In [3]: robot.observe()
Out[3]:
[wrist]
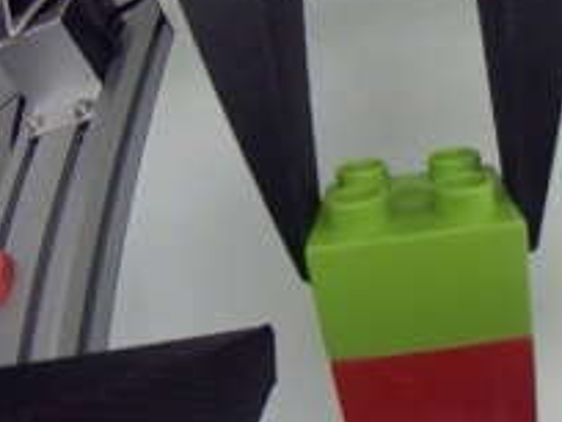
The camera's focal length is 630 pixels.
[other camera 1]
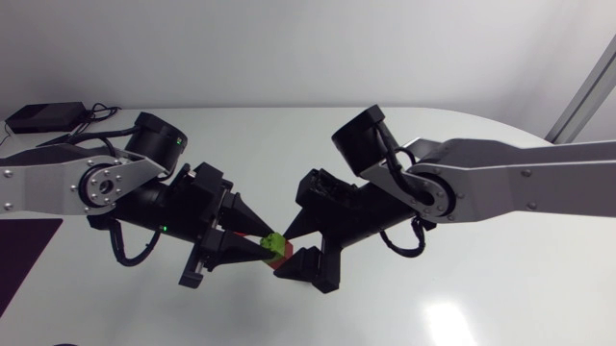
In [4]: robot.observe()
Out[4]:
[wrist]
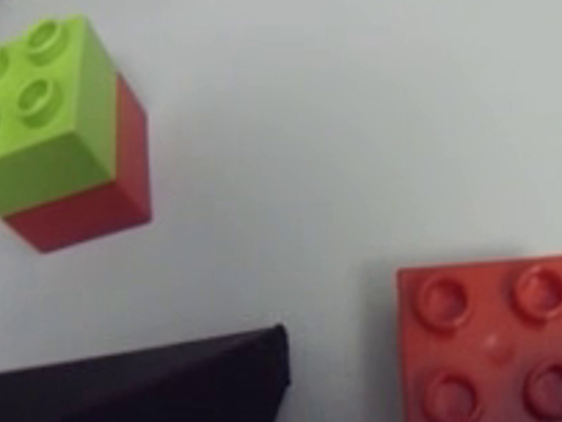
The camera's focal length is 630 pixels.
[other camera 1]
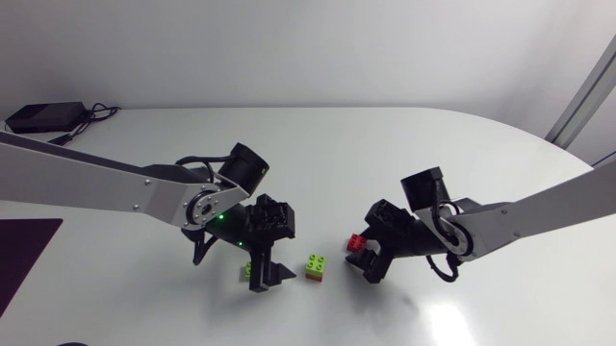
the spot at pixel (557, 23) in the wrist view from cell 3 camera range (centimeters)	8.1
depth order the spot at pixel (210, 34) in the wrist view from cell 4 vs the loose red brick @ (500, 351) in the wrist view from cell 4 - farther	spot at pixel (210, 34) in the wrist view from cell 4
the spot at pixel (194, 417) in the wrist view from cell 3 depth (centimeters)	8.8
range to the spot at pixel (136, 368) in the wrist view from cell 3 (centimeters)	7.9
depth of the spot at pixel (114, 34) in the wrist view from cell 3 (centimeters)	38.8
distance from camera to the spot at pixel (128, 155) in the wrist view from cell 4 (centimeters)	14.0
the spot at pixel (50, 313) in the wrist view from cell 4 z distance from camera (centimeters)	14.2
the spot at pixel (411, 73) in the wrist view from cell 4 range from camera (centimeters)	14.8
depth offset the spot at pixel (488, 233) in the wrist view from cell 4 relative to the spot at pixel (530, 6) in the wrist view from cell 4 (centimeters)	-2.5
